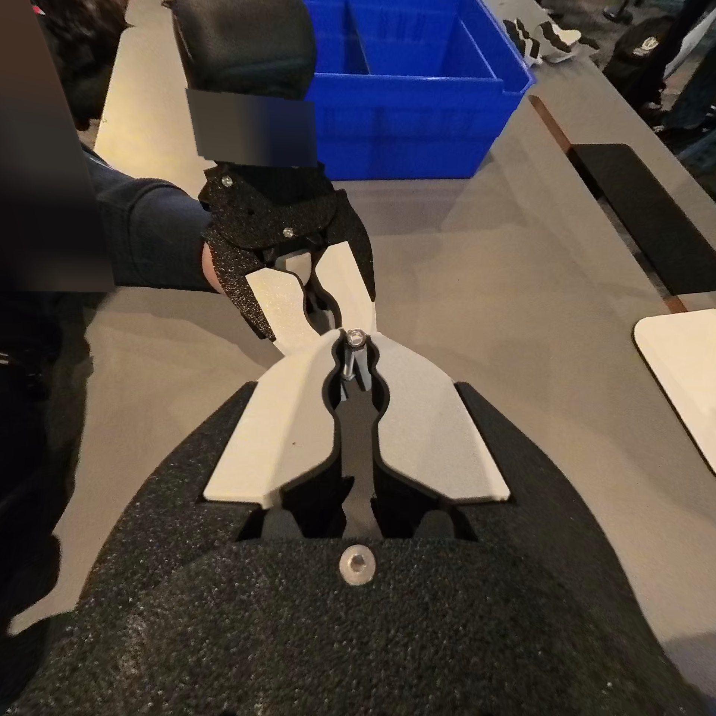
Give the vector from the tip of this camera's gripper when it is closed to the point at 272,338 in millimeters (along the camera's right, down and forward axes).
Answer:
(-49, -1, 29)

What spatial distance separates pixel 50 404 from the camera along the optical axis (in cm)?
21.9

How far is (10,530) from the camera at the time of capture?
17.2cm

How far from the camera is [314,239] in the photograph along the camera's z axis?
181 millimetres

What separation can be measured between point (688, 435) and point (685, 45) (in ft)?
8.522

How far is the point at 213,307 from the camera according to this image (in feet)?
0.870

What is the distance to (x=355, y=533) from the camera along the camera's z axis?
0.207 meters

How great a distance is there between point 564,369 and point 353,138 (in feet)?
0.987

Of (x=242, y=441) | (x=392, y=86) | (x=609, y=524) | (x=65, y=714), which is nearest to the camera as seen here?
(x=65, y=714)

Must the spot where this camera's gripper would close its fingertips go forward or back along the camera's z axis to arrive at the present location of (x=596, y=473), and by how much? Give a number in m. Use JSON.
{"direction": "forward", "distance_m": 0.097}

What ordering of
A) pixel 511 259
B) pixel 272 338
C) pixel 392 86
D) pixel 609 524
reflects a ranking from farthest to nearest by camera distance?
pixel 511 259
pixel 392 86
pixel 609 524
pixel 272 338

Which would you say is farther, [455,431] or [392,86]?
[392,86]

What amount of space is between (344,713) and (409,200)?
387 millimetres

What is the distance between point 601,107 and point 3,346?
2.532ft

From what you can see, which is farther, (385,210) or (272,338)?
(385,210)

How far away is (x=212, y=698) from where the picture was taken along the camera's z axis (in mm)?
36

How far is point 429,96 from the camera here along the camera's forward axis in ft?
0.889

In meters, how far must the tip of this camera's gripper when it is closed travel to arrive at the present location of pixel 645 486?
0.272

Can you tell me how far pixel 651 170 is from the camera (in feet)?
1.368

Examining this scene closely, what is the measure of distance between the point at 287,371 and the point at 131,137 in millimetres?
420

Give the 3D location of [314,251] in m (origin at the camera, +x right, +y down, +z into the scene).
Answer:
(-0.028, -0.068, 0.192)

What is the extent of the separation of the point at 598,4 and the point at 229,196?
169.04 inches

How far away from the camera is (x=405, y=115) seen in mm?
285

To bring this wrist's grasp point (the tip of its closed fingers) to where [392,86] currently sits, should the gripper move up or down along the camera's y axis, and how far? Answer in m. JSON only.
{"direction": "up", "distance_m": 0.223}

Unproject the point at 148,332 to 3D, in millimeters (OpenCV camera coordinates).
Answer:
(-174, -21, 249)

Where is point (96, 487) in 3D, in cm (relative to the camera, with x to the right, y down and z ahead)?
(-17.5, 8.7, 20.2)

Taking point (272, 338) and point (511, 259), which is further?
point (511, 259)
